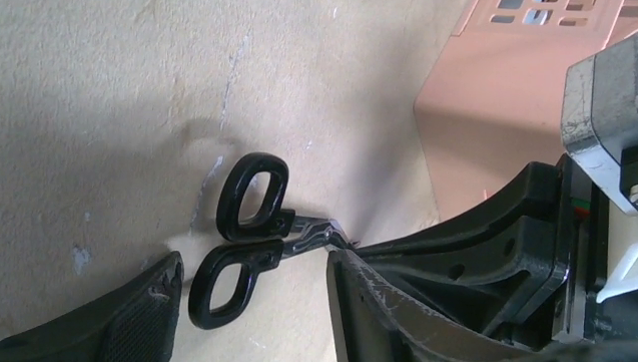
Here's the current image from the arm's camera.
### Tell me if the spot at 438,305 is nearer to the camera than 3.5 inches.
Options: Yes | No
No

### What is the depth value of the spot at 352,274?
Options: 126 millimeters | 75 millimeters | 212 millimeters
126 millimeters

